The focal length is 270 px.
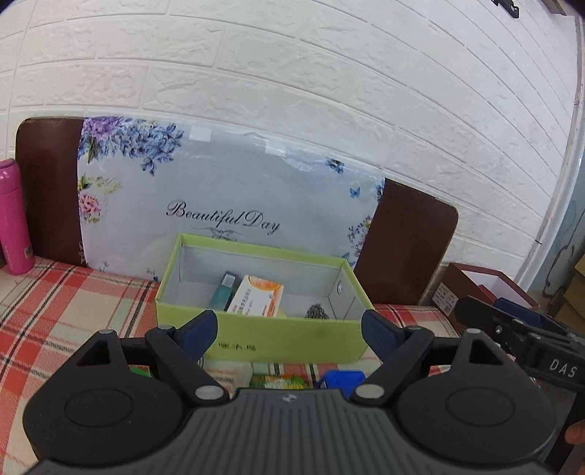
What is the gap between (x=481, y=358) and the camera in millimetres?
68

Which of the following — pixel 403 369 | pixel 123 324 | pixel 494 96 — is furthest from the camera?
pixel 494 96

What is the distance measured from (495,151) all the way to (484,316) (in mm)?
511

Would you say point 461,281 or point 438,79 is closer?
point 438,79

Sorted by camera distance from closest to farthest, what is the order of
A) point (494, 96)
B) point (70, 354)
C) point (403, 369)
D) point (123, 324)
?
1. point (403, 369)
2. point (70, 354)
3. point (123, 324)
4. point (494, 96)

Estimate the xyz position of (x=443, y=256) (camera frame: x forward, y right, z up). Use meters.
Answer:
(0.523, 0.337, -0.019)

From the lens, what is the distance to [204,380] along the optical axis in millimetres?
66

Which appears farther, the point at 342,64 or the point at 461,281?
the point at 461,281

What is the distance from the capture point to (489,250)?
59.0 cm

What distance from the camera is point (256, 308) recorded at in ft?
1.215

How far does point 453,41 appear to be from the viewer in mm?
322

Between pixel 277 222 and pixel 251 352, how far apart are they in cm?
19.7

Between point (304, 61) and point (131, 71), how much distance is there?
255 mm

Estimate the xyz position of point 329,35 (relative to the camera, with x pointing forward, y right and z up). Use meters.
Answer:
(0.311, 0.060, 0.315)

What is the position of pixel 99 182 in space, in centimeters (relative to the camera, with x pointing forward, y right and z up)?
(32.5, -28.1, 9.7)

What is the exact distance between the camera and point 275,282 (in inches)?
18.10

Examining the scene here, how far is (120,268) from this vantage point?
40.6cm

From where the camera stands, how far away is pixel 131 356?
82 mm

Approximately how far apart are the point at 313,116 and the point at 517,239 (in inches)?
27.97

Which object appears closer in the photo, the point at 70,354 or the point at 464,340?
the point at 464,340

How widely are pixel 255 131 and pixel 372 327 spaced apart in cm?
33.2

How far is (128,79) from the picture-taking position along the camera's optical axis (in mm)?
288

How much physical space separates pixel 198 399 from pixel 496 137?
0.672m
